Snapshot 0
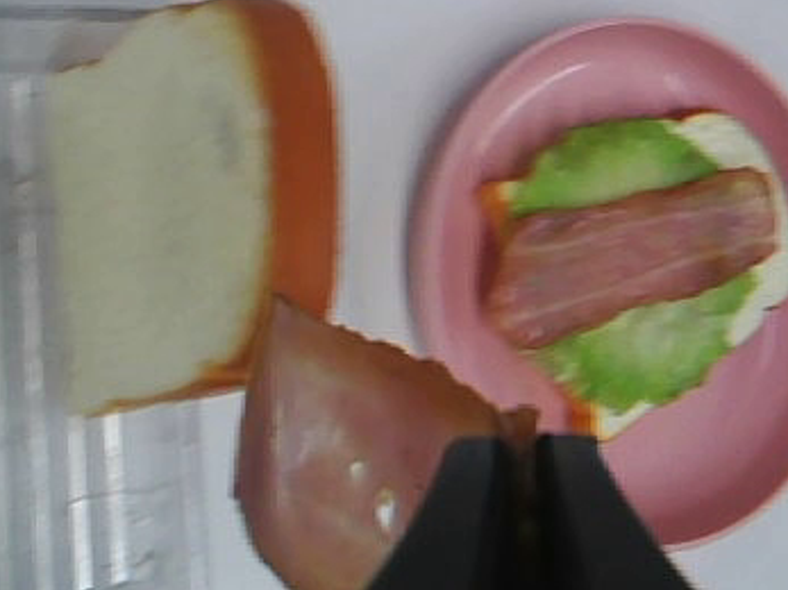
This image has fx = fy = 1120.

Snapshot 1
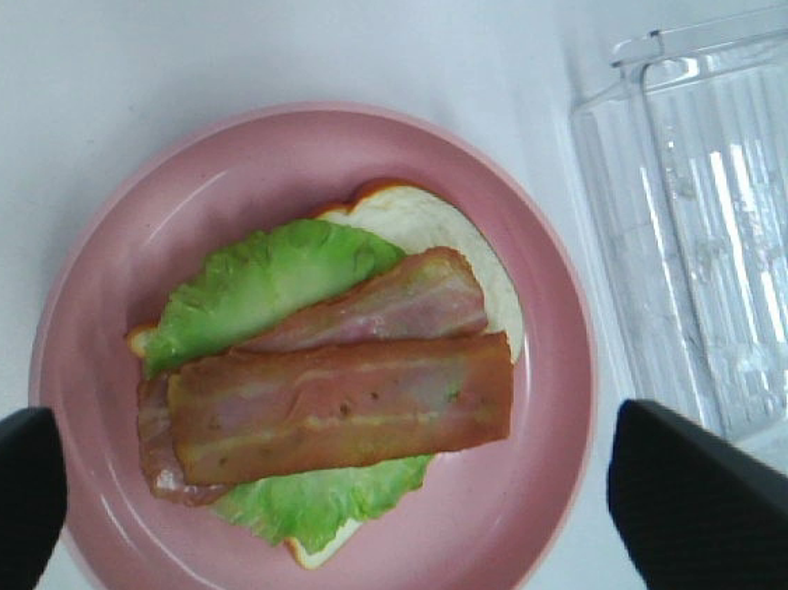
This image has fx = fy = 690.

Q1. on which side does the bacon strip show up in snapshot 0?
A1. right

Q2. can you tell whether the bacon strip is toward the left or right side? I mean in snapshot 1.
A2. left

